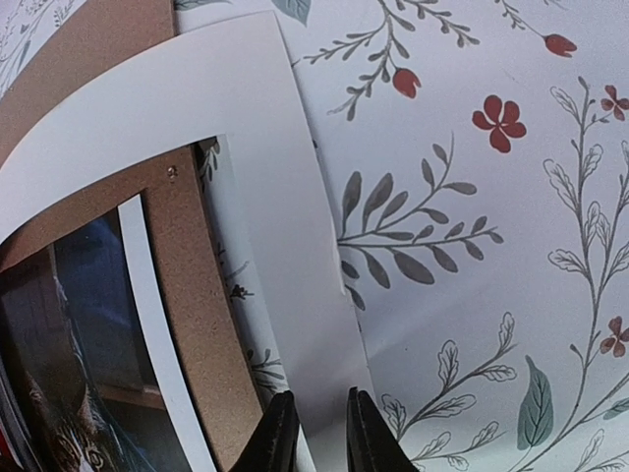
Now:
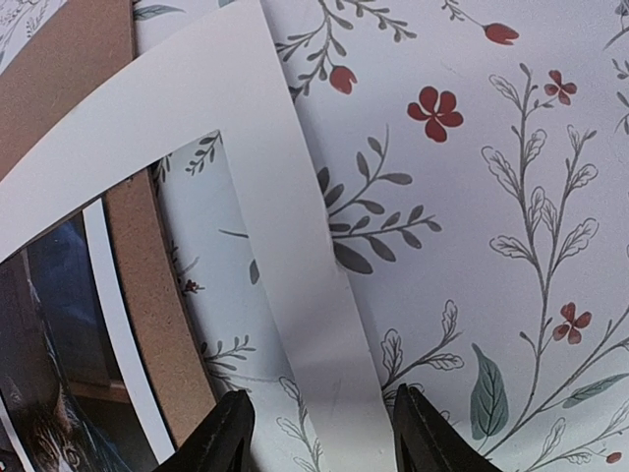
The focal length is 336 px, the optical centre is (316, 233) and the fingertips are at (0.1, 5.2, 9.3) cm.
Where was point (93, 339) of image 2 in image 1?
[126, 342]
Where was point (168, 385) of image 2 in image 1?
[210, 393]
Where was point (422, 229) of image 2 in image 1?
[484, 240]
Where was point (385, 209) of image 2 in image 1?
[449, 219]
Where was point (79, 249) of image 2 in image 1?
[112, 247]
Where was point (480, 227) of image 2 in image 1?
[539, 240]
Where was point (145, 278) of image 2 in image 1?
[189, 281]
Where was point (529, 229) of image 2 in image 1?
[584, 243]
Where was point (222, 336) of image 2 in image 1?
[271, 344]
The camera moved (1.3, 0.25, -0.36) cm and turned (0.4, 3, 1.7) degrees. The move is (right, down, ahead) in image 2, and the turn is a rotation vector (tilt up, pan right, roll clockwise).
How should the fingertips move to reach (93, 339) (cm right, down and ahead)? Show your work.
Match in image 1: (126, 342)
Lens distortion: too large to triangulate
Depth ≈ 12.0 cm
Right of the camera ≈ -9.8 cm
Down from the camera ≈ 4.7 cm
Offset = (right, down, depth) - fingertips = (-9.8, 4.7, 12.0) - (0.1, 5.2, 9.3) = (-9.9, -0.5, 2.7) cm
Would the fingertips close on that exact spot? no
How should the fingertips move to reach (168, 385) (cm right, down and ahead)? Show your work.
Match in image 1: (210, 393)
Lens distortion: too large to triangulate
Depth ≈ 10.9 cm
Right of the camera ≈ -5.6 cm
Down from the camera ≈ 5.7 cm
Offset = (right, down, depth) - fingertips = (-5.6, 5.7, 10.9) - (0.1, 5.2, 9.3) = (-5.7, 0.5, 1.6) cm
Would the fingertips close on that exact spot? no
